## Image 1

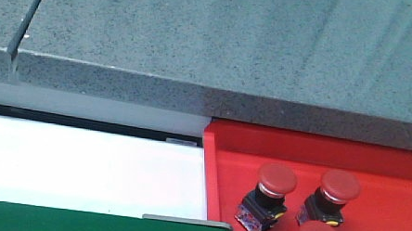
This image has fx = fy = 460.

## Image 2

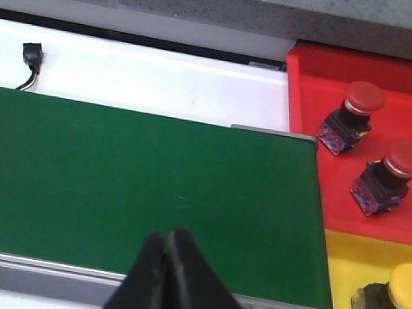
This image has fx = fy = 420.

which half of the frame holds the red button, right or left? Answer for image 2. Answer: right
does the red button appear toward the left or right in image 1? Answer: right
